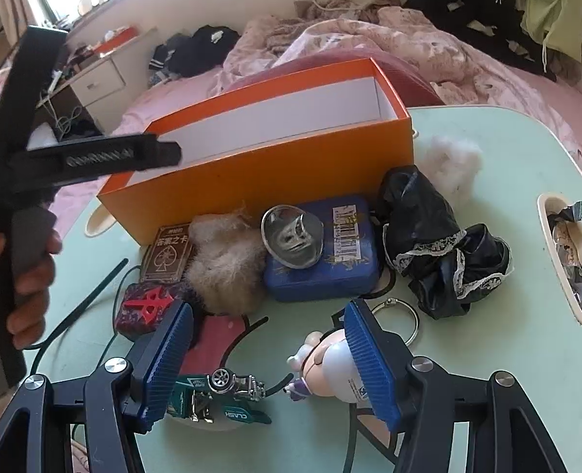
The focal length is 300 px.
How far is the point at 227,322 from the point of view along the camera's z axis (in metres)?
0.18

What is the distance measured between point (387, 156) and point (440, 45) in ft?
2.05

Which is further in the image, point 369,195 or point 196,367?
point 369,195

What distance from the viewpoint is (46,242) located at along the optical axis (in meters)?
0.12

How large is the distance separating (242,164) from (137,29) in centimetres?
171.4

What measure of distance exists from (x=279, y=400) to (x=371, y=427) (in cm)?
5.0

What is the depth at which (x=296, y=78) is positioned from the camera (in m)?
0.25

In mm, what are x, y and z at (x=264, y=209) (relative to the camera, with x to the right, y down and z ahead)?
(-18, -18, 204)

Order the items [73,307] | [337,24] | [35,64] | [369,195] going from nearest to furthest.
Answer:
[35,64] → [369,195] → [73,307] → [337,24]

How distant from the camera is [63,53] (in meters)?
1.27

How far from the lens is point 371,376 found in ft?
0.27

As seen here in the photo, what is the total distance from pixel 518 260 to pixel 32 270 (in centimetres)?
27.8

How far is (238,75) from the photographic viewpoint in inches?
34.68

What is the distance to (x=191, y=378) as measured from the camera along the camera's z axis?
12.8 centimetres

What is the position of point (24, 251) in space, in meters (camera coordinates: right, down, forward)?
(-0.134, 0.009, 0.106)

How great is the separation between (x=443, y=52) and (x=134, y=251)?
27.94 inches

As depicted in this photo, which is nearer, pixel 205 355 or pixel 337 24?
pixel 205 355

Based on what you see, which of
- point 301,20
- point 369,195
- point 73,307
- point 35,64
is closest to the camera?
point 35,64

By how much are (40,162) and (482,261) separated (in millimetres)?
224

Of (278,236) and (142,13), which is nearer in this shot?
(278,236)

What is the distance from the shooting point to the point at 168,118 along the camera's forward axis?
0.29 metres

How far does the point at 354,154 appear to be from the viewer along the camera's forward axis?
0.552 feet

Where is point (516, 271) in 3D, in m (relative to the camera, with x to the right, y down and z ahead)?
(0.136, 0.022, 0.142)
